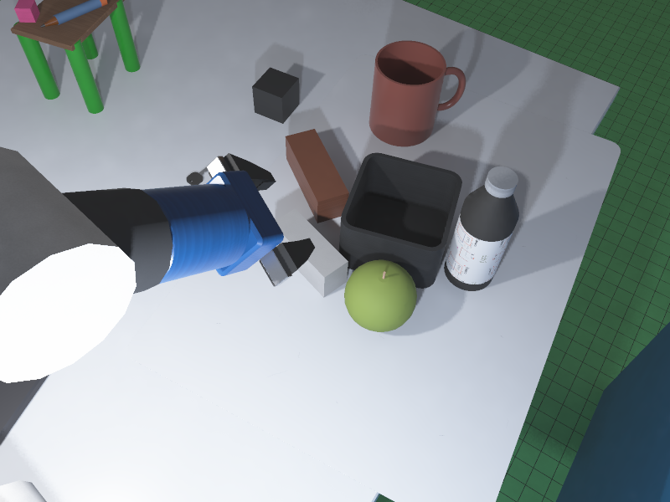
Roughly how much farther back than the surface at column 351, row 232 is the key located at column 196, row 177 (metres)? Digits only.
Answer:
0.129
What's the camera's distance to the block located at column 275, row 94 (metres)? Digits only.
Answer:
0.852
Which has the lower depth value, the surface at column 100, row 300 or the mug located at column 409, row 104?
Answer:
surface at column 100, row 300
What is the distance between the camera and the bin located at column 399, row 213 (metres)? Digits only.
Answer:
0.797
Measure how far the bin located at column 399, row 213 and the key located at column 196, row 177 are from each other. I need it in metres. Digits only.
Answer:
0.268
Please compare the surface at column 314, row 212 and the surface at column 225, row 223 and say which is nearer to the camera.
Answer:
surface at column 225, row 223
